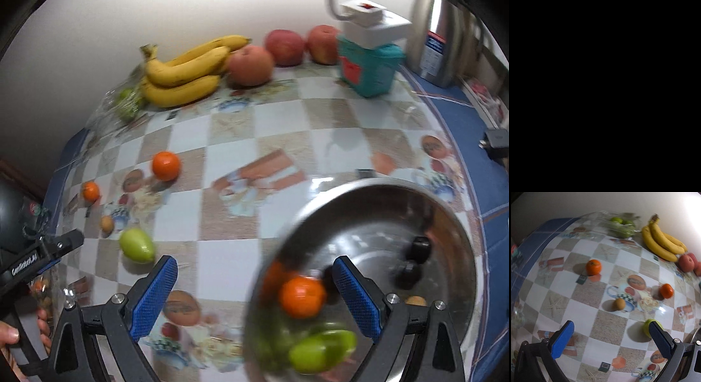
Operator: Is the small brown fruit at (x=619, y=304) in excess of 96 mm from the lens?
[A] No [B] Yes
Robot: B
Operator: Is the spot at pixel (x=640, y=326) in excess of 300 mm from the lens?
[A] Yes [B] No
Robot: B
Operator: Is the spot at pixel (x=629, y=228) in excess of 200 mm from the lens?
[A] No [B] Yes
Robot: B
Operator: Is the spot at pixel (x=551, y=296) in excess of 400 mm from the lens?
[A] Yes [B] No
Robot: B
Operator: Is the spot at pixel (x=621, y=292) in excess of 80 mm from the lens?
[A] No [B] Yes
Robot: B
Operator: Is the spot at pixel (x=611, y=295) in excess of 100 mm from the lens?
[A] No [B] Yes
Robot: B
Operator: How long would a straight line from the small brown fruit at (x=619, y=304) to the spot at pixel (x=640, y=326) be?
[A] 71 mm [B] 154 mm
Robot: A
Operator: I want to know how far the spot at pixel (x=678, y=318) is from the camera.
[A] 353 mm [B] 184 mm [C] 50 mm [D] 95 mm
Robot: B
